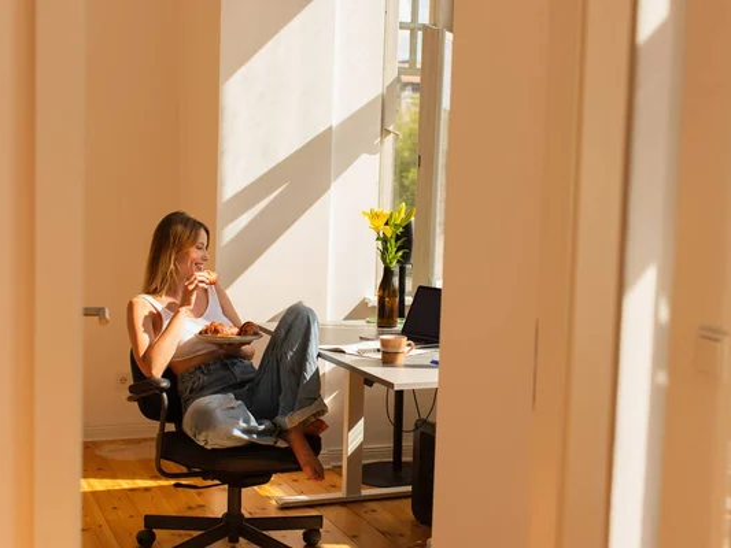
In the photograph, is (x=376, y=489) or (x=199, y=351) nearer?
(x=199, y=351)

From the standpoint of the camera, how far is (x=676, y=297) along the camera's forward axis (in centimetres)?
177

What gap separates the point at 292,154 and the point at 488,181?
2599 mm

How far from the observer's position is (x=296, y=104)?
4.60 m

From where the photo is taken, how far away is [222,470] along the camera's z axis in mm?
3178

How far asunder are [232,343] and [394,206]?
1.76 metres

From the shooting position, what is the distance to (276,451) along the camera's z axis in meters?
3.23

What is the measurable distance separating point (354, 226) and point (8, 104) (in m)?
3.56

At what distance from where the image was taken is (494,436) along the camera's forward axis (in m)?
2.08

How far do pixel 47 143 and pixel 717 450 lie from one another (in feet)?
3.91

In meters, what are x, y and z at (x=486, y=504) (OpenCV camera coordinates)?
(0.26, 0.49, 2.11)

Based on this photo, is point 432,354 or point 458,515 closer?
point 458,515

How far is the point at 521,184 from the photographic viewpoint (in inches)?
77.9

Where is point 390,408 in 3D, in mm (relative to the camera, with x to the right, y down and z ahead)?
(121, 661, 4831)

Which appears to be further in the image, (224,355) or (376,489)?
(376,489)

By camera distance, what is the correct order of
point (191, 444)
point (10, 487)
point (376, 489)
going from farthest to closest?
1. point (376, 489)
2. point (191, 444)
3. point (10, 487)

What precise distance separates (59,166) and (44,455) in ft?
1.23

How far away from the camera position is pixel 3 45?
4.08 feet

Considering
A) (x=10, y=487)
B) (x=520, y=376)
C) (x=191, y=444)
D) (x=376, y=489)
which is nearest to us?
(x=10, y=487)

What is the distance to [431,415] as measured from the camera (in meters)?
4.67

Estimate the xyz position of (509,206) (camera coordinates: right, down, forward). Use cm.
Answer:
(30, -14, 202)

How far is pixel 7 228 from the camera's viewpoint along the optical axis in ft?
4.14

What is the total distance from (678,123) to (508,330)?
0.54m
